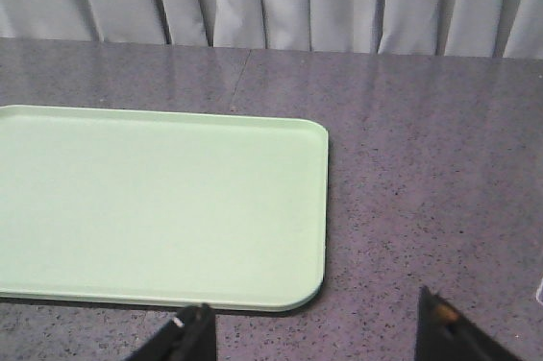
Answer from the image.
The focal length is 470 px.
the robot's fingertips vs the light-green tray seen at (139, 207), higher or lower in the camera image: lower
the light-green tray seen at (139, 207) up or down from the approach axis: down
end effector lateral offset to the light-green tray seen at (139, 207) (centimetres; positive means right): -15
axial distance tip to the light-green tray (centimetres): 29
